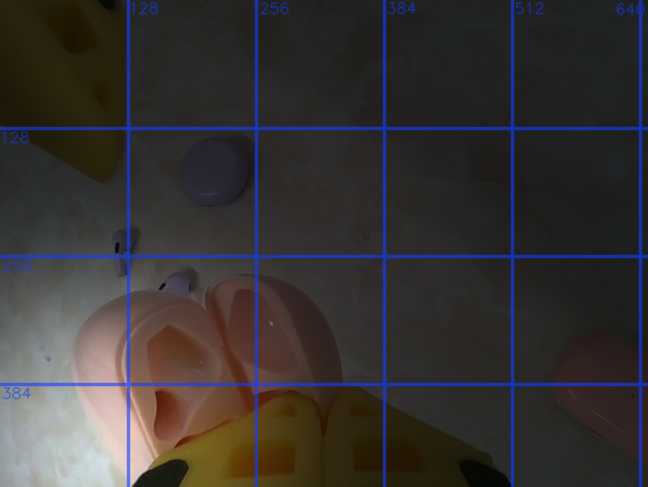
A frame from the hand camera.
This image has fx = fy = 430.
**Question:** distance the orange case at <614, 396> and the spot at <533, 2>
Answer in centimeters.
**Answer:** Taking depth into account, the orange case at <614, 396> and the spot at <533, 2> are 25 cm apart.

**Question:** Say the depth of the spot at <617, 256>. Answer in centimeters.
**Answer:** The depth of the spot at <617, 256> is 23 cm.

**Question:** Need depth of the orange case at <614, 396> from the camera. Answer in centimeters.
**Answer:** Relative to the camera, the orange case at <614, 396> sits at a depth of 20 cm.

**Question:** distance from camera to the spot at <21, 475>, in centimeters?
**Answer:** From the viewpoint of this photo, the spot at <21, 475> is 28 cm away.

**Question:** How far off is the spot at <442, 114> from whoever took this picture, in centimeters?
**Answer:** From the lens, the spot at <442, 114> is about 28 cm away.

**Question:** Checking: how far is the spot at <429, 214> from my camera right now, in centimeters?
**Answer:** Along the camera's viewing axis, the spot at <429, 214> is 27 cm out.

